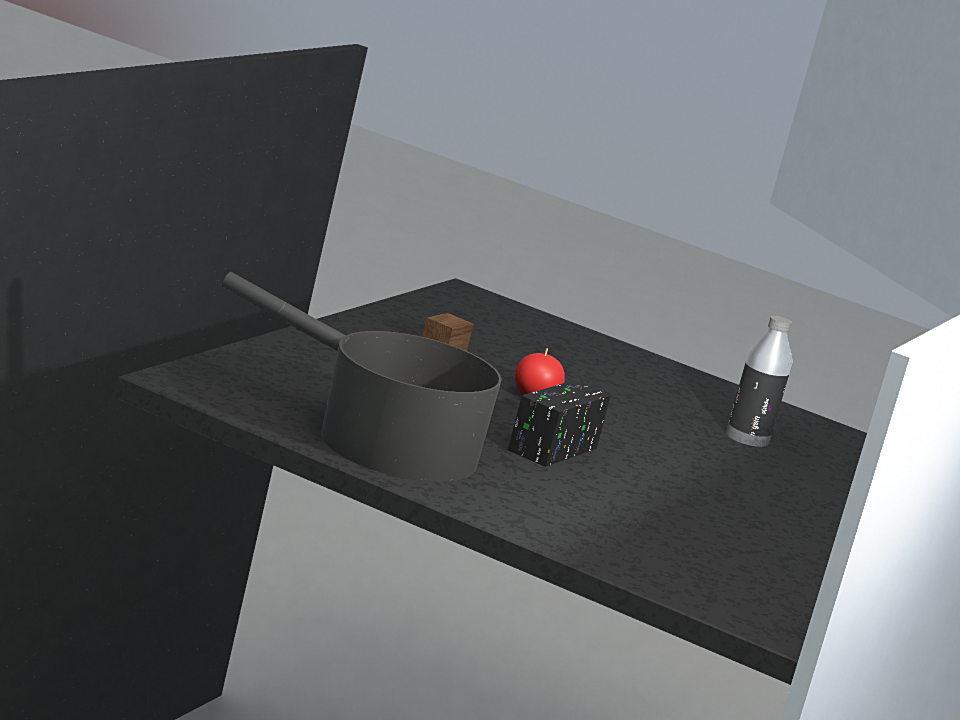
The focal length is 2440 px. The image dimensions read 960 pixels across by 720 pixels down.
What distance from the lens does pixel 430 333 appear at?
11.019ft

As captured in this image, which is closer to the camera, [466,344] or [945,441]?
[945,441]

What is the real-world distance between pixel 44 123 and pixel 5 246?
16.4 cm

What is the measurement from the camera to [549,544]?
277.9cm

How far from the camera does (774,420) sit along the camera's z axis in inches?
130.31

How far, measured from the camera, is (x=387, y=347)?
301.5 centimetres

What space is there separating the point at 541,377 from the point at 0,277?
71.6 centimetres

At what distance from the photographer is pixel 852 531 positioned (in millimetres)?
2563

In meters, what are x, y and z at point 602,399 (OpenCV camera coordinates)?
(0.156, 0.050, 3.097)

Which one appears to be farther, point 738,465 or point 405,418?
point 738,465

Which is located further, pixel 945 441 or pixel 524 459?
pixel 524 459

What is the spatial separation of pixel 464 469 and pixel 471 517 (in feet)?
0.392

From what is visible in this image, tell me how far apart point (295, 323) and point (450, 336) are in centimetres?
42.4

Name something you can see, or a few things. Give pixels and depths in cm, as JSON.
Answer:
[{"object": "bottle", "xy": [762, 386], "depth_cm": 328.1}, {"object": "pot", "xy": [392, 409], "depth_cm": 284.6}]

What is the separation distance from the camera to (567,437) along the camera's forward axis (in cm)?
304.9

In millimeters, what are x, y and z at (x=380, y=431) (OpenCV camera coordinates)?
(-117, 84, 2857)

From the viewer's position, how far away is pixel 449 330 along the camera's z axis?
334.1cm

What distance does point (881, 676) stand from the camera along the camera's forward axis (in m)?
2.934
